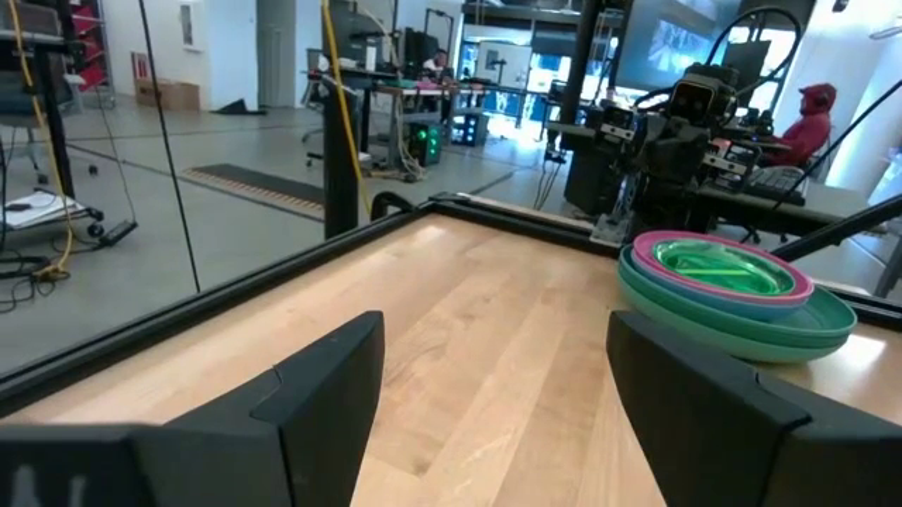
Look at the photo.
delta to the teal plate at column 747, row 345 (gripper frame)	0.28 m right, 0.18 m down and 0.30 m forward
